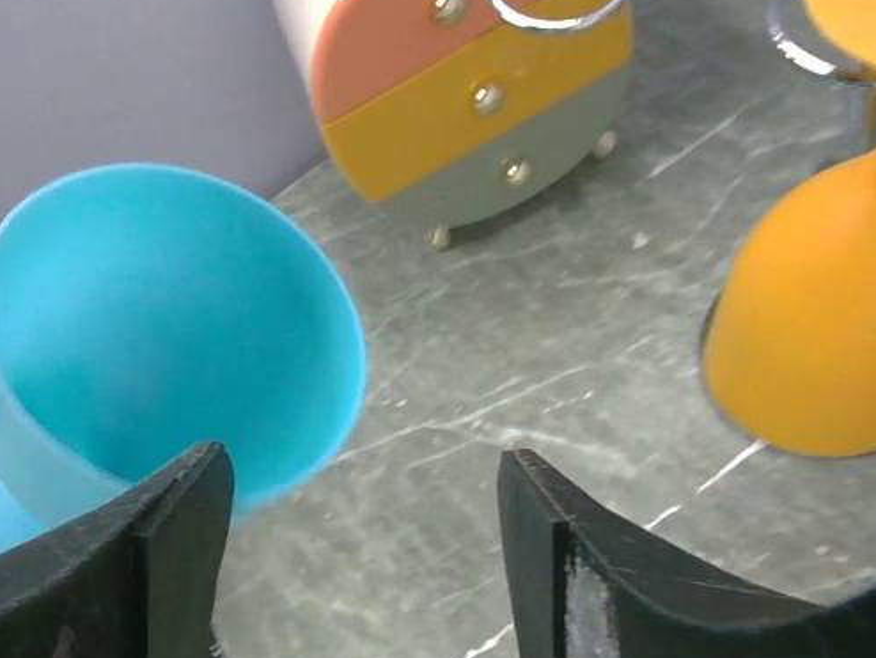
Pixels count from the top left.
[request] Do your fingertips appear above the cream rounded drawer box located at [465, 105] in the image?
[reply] no
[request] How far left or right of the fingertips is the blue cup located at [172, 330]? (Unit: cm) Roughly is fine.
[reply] left 6 cm
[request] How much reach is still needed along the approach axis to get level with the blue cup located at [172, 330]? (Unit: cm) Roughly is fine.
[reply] 6 cm
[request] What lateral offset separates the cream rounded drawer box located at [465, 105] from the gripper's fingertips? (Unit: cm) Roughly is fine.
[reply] right 5 cm
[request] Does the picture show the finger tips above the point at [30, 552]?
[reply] yes
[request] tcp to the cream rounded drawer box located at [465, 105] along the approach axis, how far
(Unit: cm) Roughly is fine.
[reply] 41 cm
